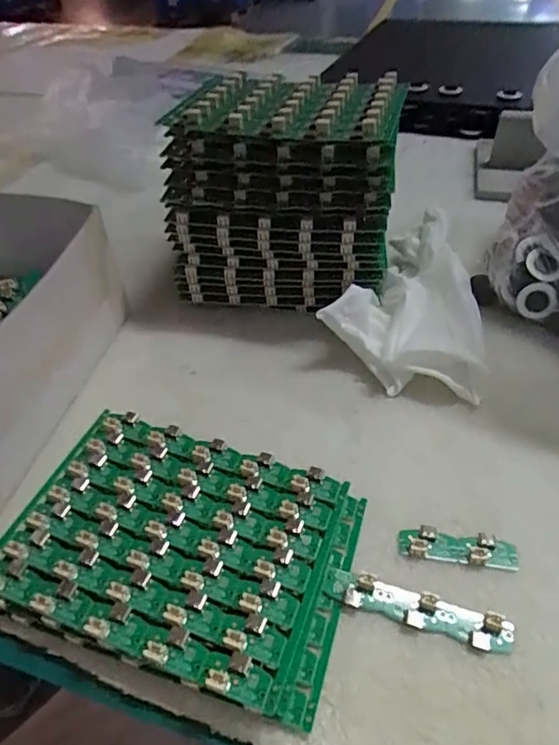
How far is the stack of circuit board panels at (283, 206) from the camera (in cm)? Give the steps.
Edge pixels: (163, 191), (394, 191)
Physical size ≈ 18.2 cm
Size in pixels = 394 - 163 = 231 px
Focal length ≈ 520 px
Depth = focal length · physical size / size in pixels = 520 · 18.2 / 231 = 41.0 cm
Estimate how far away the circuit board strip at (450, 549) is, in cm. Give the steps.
Edge pixels: (397, 539), (518, 555)
Physical size ≈ 6.4 cm
Size in pixels = √((518 - 397)² + (555 - 539)²) = 122 px
Depth = focal length · physical size / size in pixels = 520 · 6.4 / 122 = 27.3 cm
